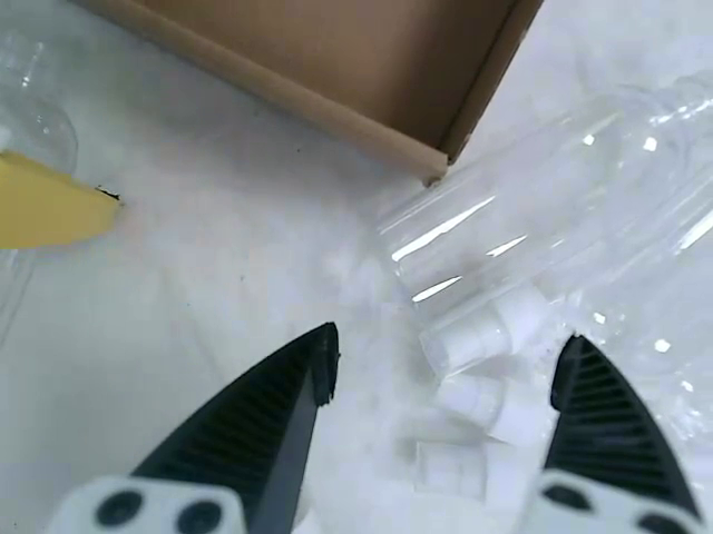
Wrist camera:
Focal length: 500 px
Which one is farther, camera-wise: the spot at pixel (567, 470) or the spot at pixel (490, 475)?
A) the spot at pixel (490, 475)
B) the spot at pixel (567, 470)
A) the spot at pixel (490, 475)

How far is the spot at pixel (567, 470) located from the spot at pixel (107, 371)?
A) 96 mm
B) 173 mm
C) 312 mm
B) 173 mm

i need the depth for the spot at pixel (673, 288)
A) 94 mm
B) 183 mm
B) 183 mm

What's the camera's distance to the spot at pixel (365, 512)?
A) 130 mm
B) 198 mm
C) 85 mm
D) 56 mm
B) 198 mm

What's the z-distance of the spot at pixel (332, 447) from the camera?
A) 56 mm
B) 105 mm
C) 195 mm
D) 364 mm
C) 195 mm

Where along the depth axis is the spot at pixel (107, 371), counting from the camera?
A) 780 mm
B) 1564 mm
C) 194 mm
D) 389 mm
C) 194 mm

